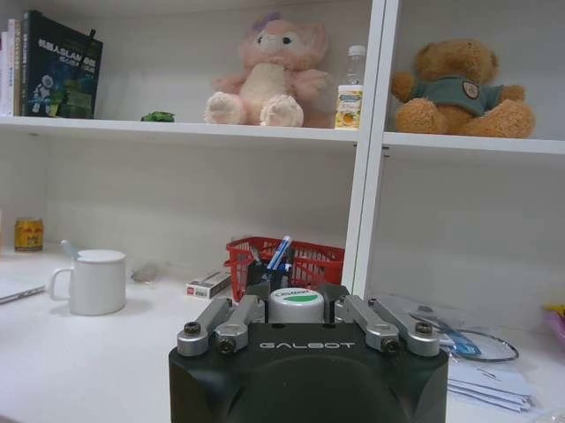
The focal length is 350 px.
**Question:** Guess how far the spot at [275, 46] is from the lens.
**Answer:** Roughly 0.691 metres.

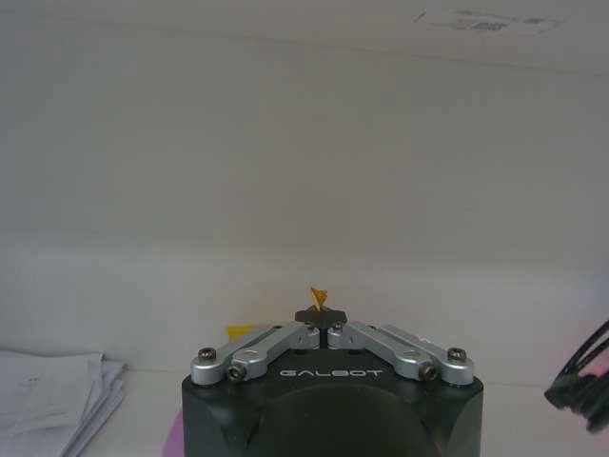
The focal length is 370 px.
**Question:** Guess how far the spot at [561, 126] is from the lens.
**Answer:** Roughly 0.389 metres.

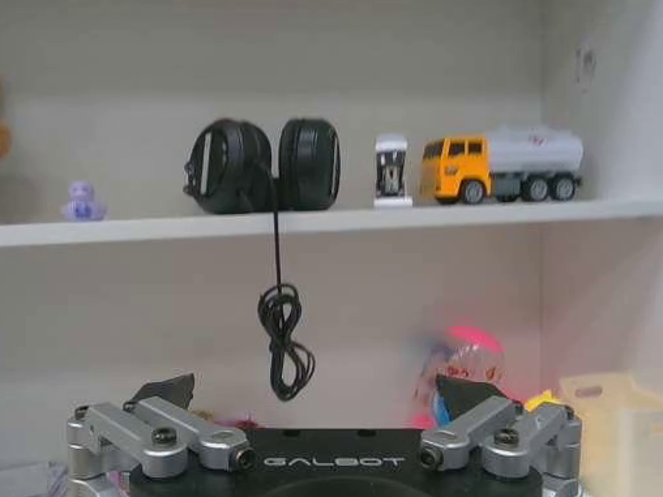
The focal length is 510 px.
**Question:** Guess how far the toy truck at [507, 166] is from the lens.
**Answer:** Roughly 0.653 metres.

